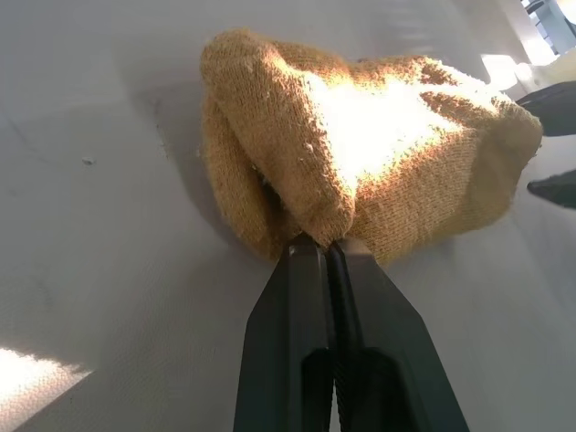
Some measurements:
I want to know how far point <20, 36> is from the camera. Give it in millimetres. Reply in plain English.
Point <20, 36> sits about 90 millimeters away.
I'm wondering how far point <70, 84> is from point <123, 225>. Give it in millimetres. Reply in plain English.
roughly 41 millimeters
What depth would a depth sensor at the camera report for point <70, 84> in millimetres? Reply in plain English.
About 92 millimeters from the camera.
